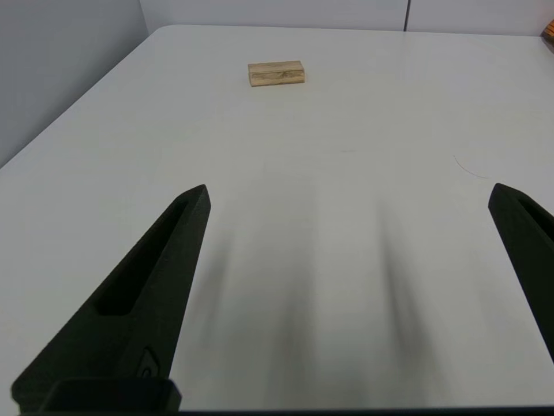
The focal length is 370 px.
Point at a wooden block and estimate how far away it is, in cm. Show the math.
Pixel: (275, 74)
Opposite edges: (248, 75), (304, 71)
Apparent size = √((304 - 248)² + (75 - 71)²) = 56 px
Physical size ≈ 6.2 cm
Depth = focal length · physical size / apparent size = 370 · 6.2 / 56 = 41.0 cm
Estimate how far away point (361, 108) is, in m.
0.381
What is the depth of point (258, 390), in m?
0.170
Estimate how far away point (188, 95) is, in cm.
39.7
